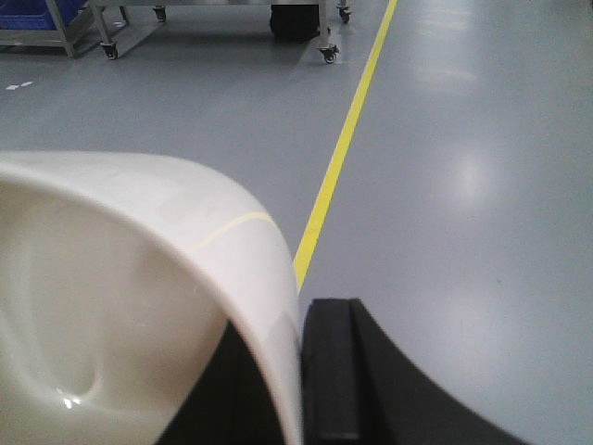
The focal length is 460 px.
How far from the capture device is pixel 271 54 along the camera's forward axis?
9.035ft

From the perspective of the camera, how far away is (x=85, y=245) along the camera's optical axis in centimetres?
14.4

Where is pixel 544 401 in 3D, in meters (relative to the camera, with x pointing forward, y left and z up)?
(1.079, -0.588, -0.463)

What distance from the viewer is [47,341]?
148 mm

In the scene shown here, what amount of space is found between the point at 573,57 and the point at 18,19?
3.226 m

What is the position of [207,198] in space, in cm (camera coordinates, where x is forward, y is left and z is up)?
(11.0, 2.1, 0.2)

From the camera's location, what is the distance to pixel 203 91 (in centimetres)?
244.4

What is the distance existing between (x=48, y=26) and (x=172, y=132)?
1376 millimetres

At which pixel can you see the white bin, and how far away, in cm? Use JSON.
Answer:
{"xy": [140, 307], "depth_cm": 15.1}

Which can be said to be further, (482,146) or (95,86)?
(95,86)

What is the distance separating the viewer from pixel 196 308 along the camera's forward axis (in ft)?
0.490

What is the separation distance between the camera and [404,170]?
1.800 meters

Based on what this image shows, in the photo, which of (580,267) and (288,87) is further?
(288,87)

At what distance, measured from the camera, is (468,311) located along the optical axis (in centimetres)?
128.1

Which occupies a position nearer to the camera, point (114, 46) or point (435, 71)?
point (435, 71)

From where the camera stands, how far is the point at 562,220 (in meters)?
1.531

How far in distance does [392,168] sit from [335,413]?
1779mm
